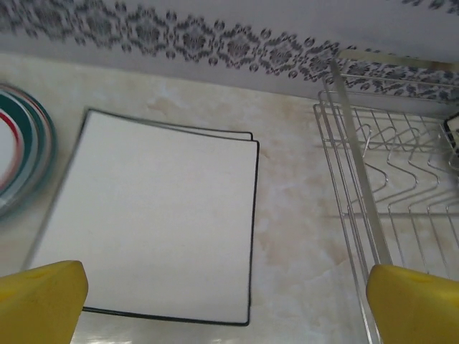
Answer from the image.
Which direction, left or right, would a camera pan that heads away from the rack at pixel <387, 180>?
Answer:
left
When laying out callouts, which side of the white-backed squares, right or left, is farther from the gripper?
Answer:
left
